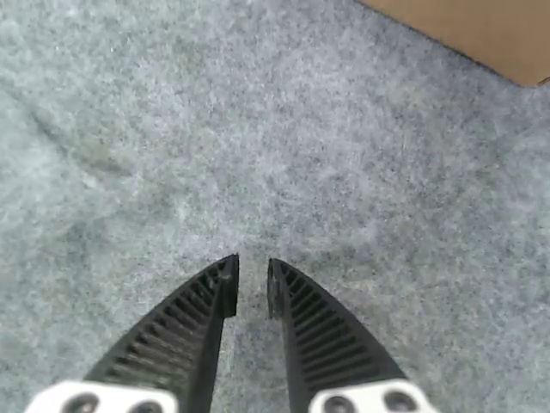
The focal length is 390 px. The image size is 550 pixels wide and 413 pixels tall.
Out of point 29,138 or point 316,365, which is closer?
point 316,365

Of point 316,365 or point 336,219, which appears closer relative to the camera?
point 316,365

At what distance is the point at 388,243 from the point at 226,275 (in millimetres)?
66

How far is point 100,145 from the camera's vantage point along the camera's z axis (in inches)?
5.61

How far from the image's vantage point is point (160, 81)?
14.6 centimetres

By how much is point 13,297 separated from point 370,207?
0.133 meters

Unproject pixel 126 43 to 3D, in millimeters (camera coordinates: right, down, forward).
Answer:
(-58, -61, 146)

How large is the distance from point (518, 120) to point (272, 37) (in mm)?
104

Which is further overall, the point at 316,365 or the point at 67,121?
the point at 67,121

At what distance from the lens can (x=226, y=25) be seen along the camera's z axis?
0.150m

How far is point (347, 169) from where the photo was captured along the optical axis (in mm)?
149

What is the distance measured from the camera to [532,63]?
143mm

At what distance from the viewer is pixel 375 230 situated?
148 mm

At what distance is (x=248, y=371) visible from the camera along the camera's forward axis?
14.2cm

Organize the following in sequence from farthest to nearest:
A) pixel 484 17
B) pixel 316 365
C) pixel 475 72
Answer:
pixel 475 72, pixel 484 17, pixel 316 365

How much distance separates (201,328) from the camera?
9.8 cm

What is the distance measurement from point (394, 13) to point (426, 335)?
124 mm

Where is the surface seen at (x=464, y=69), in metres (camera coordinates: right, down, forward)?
(0.073, -0.055, 0.156)

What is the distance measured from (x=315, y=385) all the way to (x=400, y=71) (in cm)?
12.2

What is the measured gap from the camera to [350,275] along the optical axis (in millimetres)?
147

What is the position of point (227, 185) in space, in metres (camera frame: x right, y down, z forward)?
(-0.021, -0.008, 0.147)

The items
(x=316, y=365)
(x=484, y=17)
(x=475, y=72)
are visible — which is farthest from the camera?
(x=475, y=72)

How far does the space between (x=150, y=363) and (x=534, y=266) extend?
0.147 meters
